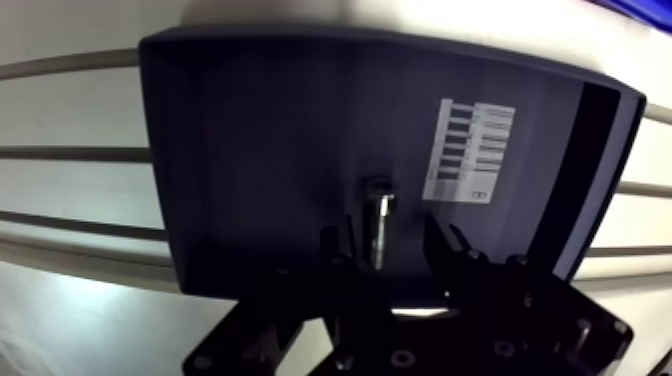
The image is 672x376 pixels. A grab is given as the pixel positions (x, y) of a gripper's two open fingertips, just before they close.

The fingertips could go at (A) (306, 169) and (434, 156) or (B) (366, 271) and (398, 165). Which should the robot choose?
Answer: B

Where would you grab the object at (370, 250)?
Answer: [[340, 221], [409, 225]]

